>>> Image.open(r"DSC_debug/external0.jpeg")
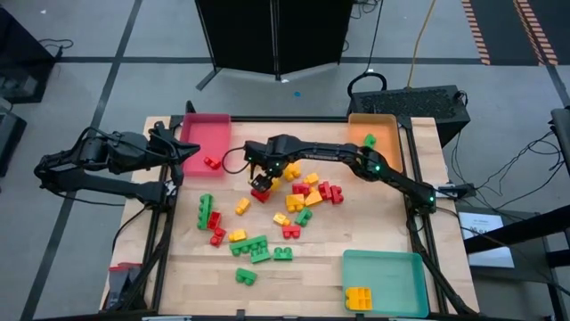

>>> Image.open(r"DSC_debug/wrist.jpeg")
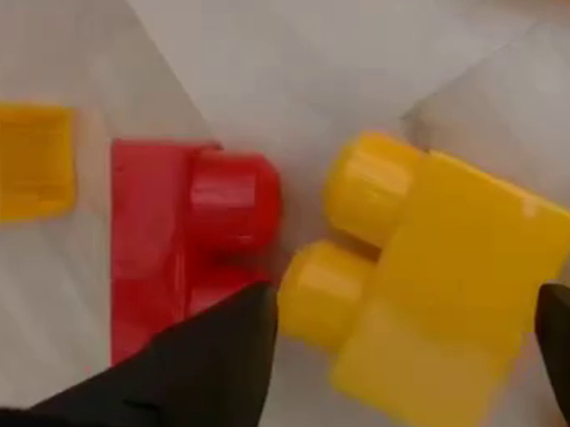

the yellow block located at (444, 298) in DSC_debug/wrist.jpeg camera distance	12.0 centimeters
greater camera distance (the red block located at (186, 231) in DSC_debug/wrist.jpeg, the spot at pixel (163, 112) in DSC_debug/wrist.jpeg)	The spot at pixel (163, 112) in DSC_debug/wrist.jpeg
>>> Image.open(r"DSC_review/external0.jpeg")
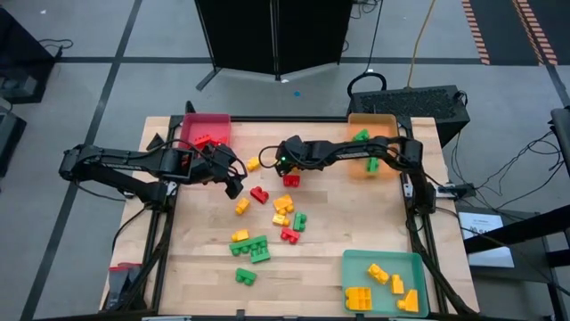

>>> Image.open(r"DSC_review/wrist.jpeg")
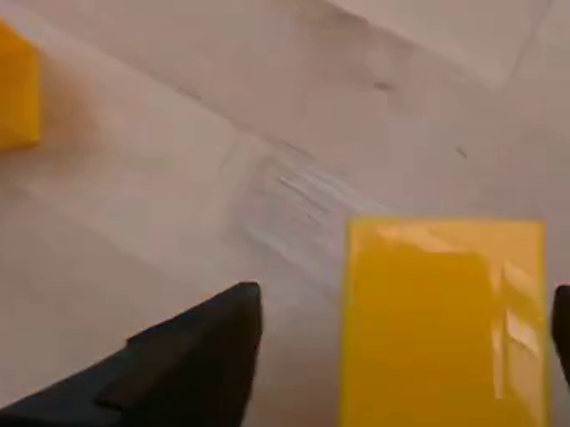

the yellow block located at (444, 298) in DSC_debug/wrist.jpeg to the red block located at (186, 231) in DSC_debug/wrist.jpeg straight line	6.5 centimeters
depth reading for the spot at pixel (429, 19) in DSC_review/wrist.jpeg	16.0 centimeters
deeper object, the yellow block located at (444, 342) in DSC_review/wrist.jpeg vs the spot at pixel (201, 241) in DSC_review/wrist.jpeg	The spot at pixel (201, 241) in DSC_review/wrist.jpeg
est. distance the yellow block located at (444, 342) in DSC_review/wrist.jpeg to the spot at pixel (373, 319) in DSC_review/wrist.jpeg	1.2 centimeters
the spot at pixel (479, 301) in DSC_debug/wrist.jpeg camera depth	11.8 centimeters
